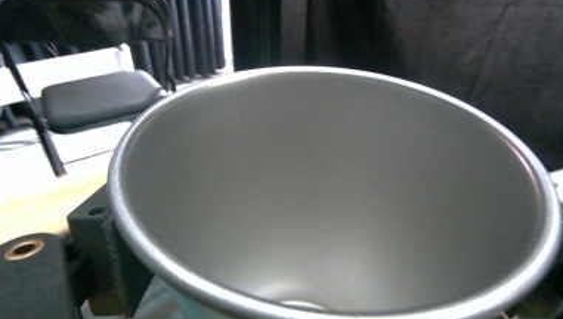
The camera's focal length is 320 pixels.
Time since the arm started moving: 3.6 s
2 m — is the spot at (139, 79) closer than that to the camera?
Yes
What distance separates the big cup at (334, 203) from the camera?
About 0.134 m
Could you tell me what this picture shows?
A close view into an empty grey metallic container with a shiny rim, with black gripper parts at the lower left, and a black chair and dark curtains behind.
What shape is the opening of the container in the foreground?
Round
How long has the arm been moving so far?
The arm has been moving for 3.6 seconds.
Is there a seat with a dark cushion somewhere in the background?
Yes, at the upper left.
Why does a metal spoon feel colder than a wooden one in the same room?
Metal conducts heat away from your hand faster than wood does.
